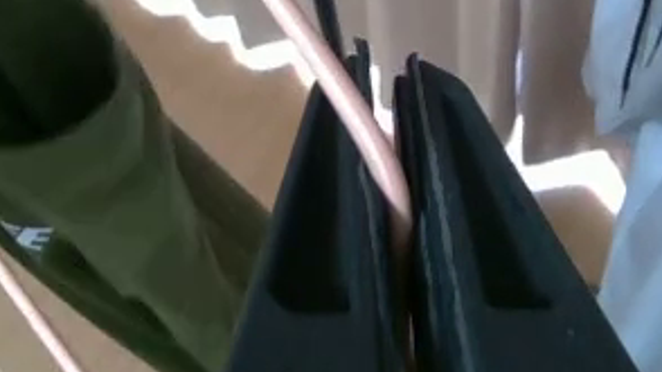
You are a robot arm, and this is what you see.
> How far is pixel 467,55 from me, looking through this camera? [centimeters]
112.9 centimeters.
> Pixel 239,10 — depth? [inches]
54.0 inches.
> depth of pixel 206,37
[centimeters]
153.3 centimeters.
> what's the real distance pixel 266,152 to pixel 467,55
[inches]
17.1 inches.
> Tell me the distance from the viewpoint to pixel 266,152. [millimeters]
1372 millimeters.
